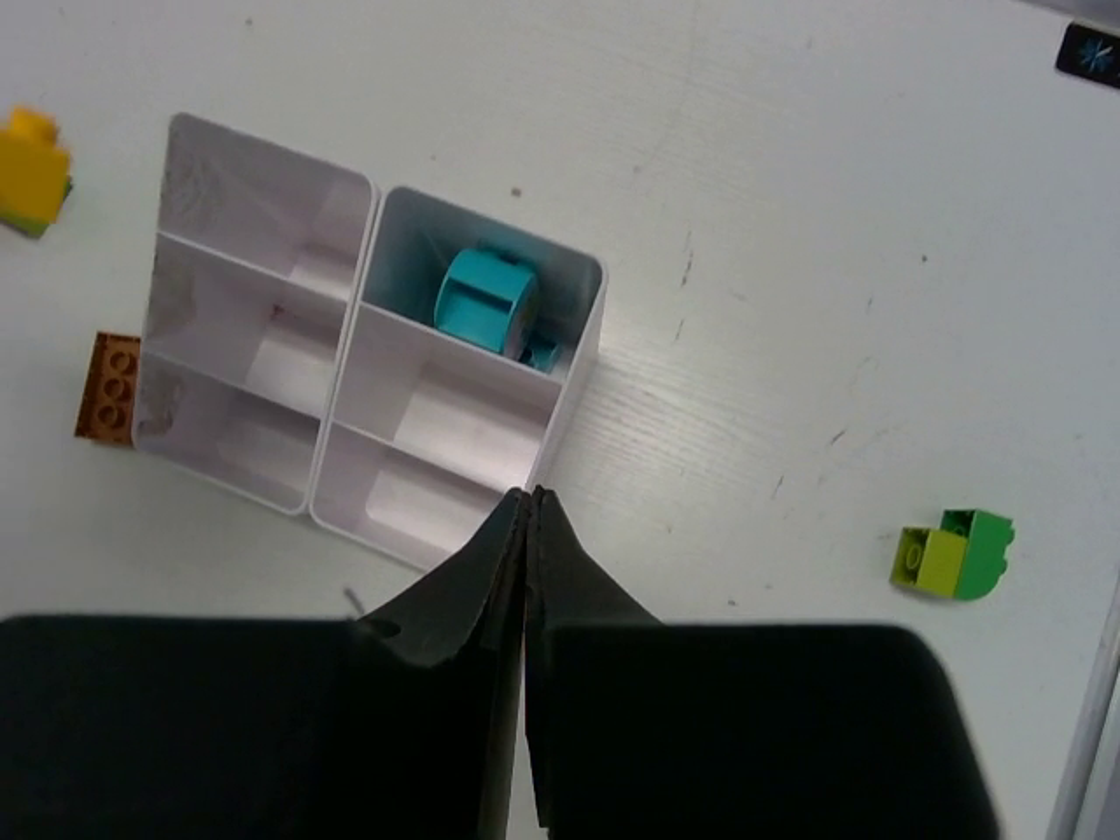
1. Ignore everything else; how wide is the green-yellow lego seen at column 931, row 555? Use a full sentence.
The span of the green-yellow lego seen at column 931, row 555 from edge to edge is 3.6 cm.
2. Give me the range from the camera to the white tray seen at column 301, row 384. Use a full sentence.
From where the picture was taken, the white tray seen at column 301, row 384 is about 39.8 cm away.
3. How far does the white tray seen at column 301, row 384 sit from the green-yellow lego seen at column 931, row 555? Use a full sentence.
A string stretched from the green-yellow lego seen at column 931, row 555 to the white tray seen at column 301, row 384 would measure 35.4 cm.
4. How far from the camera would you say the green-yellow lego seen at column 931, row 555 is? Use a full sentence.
The green-yellow lego seen at column 931, row 555 lies at roughly 34.4 cm from the camera.
